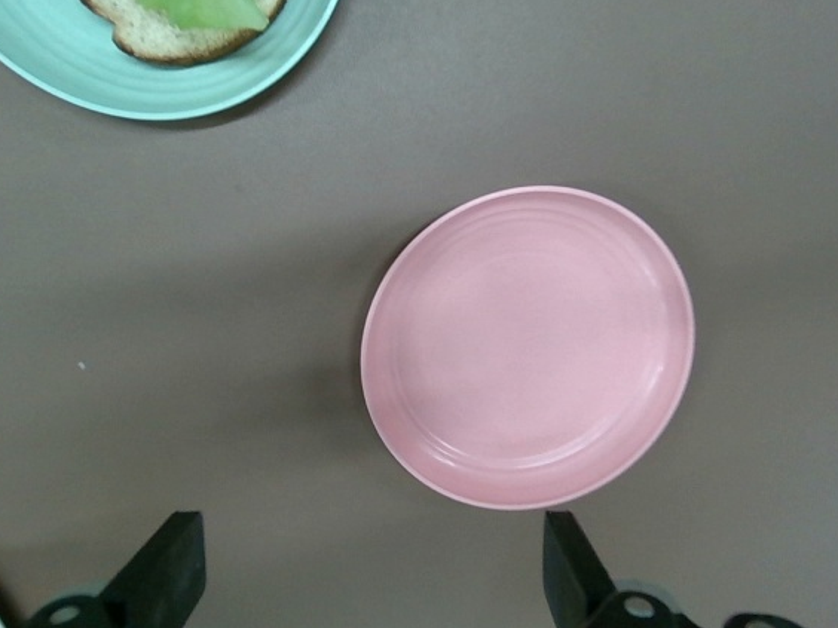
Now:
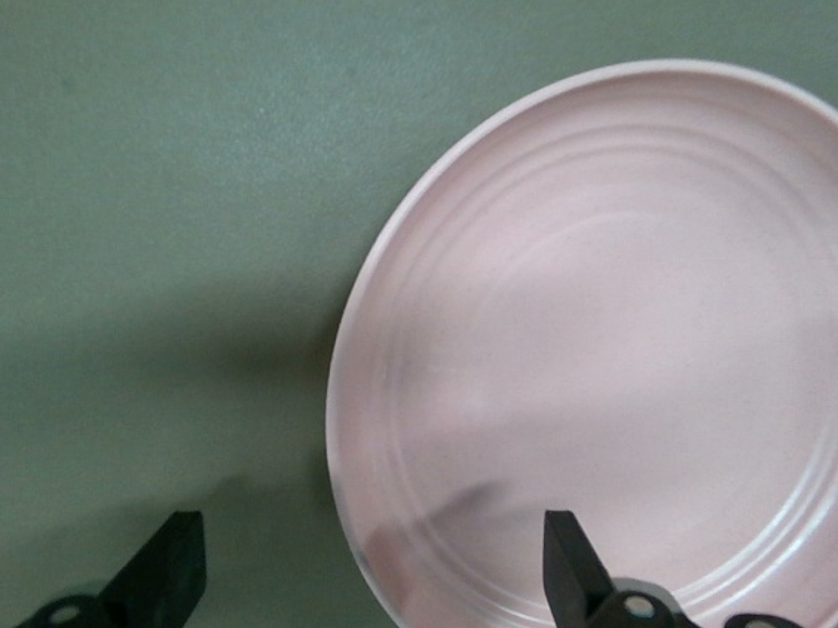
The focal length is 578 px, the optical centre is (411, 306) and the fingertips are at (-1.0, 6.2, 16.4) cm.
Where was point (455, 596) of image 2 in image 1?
[416, 438]
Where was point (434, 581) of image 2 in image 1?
[407, 429]
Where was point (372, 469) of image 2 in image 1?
[379, 367]
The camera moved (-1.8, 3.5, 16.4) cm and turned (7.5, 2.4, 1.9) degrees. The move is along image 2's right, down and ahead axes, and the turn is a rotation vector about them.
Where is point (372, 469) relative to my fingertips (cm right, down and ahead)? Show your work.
Same point in image 1: (379, 367)
Lens distortion: small, but the point shifts too little to triangulate reliably
Depth: about 16.3 cm
Right of the camera = (x - centre x) * depth / focal length = (372 - 411) * 16.3 / 578 = -1.1 cm
Down from the camera = (y - centre y) * depth / focal length = (469 - 306) * 16.3 / 578 = 4.6 cm
Offset = (right, down, depth) - fingertips = (-1.1, 4.6, 16.3) - (-1.0, 6.2, 16.4) = (-0.1, -1.6, -0.1) cm
If I closed now, would that point be between the fingertips? maybe
